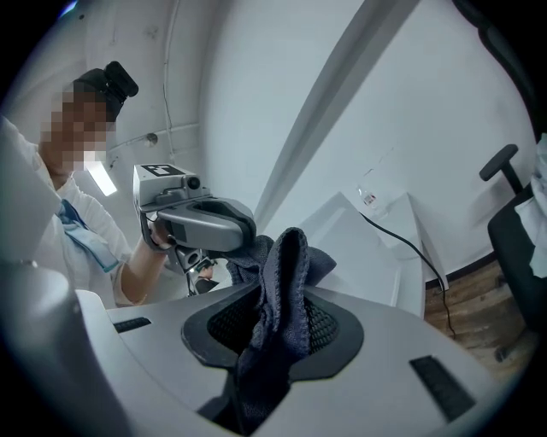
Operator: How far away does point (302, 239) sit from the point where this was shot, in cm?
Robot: 9.3 centimeters
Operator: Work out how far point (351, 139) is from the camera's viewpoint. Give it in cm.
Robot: 61.7 centimeters
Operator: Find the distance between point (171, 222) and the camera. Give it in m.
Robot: 0.107 meters
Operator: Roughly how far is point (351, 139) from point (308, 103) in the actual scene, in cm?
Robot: 32.5 centimeters
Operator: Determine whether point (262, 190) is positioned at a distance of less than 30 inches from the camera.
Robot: No
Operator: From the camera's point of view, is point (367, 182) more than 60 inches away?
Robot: No
